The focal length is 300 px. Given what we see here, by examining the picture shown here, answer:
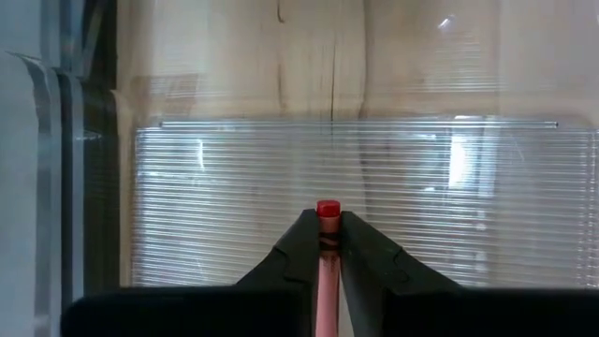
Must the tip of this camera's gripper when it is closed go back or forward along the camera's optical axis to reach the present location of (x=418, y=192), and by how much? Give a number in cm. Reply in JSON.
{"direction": "forward", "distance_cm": 2.1}

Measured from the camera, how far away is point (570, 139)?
0.119m

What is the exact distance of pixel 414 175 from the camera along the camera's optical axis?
0.429 ft

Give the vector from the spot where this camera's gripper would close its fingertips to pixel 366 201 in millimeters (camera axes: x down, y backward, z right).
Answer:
(-6, -25, 18)

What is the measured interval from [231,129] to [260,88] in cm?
2.4

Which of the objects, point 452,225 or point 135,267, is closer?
point 452,225

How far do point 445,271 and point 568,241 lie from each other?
0.048 meters

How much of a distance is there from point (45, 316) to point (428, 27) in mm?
229

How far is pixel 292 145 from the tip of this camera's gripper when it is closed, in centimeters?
4.7

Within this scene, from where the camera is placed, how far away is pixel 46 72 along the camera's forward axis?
14.5 centimetres

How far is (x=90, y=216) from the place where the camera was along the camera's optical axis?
0.150 metres

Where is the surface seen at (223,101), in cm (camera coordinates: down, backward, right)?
(-3.4, -14.9, -3.9)

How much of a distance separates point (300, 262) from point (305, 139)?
81 mm

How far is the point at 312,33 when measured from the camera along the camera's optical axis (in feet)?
0.457

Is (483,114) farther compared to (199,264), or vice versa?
(199,264)

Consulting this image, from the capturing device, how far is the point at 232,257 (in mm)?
148

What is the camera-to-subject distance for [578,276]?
119mm

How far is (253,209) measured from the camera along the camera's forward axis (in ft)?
0.477

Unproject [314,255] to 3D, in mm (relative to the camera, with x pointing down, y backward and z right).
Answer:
(20, -71, 3)

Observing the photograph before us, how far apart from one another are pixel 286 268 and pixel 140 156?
0.417 feet

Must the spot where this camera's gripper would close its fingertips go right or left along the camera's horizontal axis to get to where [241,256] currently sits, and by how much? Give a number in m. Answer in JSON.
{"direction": "left", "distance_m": 0.039}

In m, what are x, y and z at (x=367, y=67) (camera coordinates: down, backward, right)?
(-0.046, -0.134, 0.029)

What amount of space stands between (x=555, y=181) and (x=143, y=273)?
0.195 metres

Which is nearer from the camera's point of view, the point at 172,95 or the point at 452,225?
the point at 452,225

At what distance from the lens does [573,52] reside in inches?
4.66
